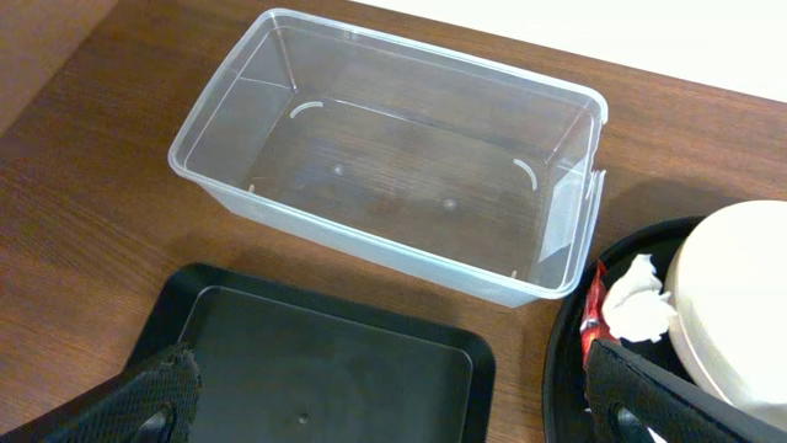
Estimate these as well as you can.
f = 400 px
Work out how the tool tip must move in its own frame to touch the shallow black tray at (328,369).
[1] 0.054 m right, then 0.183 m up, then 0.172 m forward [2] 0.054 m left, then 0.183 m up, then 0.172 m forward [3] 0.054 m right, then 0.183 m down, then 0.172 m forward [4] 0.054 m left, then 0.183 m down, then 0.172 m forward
4
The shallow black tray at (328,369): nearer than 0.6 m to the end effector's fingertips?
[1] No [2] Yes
2
